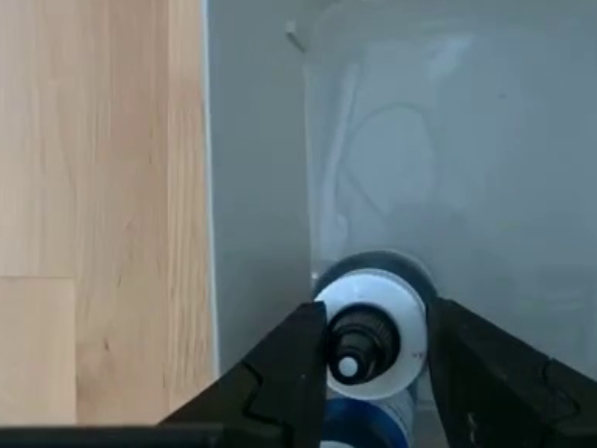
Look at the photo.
Query: what's the real distance pixel (118, 283) to pixel (261, 52)
Result: ~4.8 inches
Query: I'd like the distance from the camera to pixel (118, 283).
Result: It's about 8.9 inches away.
Query: I need the actual distance from pixel (562, 122) to pixel (454, 114), not the on-screen one.
Result: My estimate is 1.5 inches.
Query: Roughly how far is pixel (377, 42) from pixel (243, 399) in the actual scene?
Result: That's roughly 6.4 inches.
Query: Which one is closer up, pixel (261, 52) or pixel (291, 322)?
Result: Pixel (291, 322) sits closer.
